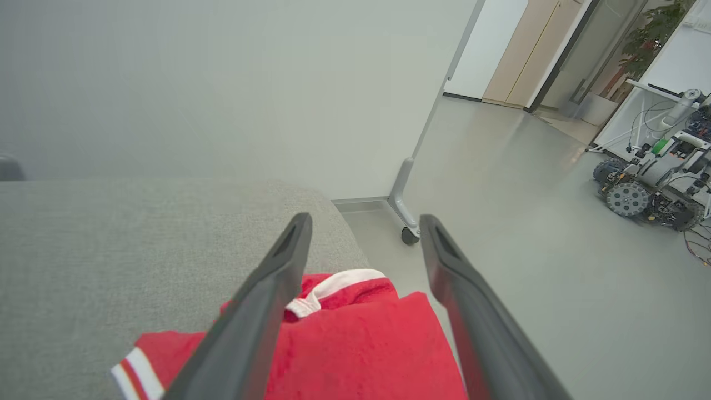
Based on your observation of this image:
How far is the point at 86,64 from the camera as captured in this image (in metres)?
0.44

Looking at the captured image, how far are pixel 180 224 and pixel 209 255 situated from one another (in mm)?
59

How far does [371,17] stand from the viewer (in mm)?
589

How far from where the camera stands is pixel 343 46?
0.60m

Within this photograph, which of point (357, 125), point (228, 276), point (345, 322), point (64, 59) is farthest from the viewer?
point (357, 125)

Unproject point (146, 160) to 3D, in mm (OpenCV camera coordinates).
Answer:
(-443, -78, 569)

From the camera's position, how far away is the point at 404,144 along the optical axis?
0.85m

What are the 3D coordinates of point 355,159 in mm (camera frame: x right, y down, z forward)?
(2, -112, 807)

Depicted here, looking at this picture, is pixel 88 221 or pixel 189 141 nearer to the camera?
pixel 88 221

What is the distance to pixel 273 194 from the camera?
40.5cm

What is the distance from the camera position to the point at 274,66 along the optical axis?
56.7 cm

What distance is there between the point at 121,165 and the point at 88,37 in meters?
0.24

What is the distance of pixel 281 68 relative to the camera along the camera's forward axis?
1.889 ft

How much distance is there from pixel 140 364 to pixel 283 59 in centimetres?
57.1

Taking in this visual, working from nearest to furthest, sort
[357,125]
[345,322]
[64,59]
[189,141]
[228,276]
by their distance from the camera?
1. [345,322]
2. [228,276]
3. [64,59]
4. [189,141]
5. [357,125]

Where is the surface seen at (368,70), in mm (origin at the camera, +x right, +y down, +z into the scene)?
(32, -306, 660)

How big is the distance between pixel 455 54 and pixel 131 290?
0.82m

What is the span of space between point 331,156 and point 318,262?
0.48 meters

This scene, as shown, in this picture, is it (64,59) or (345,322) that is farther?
(64,59)

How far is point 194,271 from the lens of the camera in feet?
0.86

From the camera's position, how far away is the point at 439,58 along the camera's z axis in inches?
28.32

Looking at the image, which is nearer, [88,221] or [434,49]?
[88,221]

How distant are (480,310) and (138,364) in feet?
0.57
